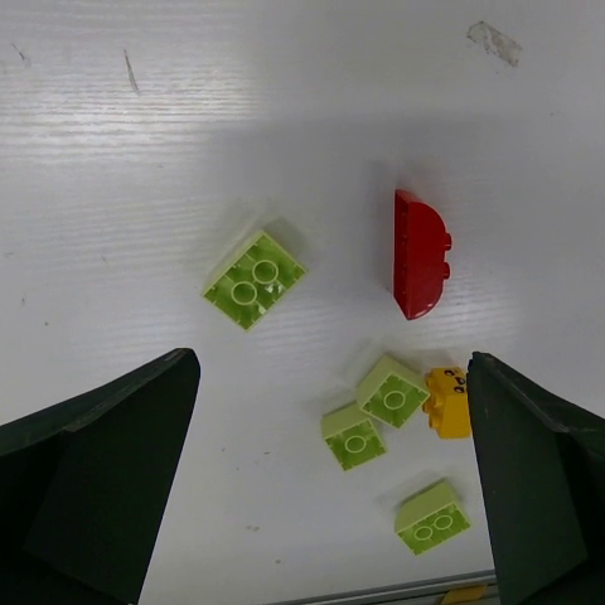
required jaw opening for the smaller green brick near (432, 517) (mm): 49
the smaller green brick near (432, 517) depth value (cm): 34.3
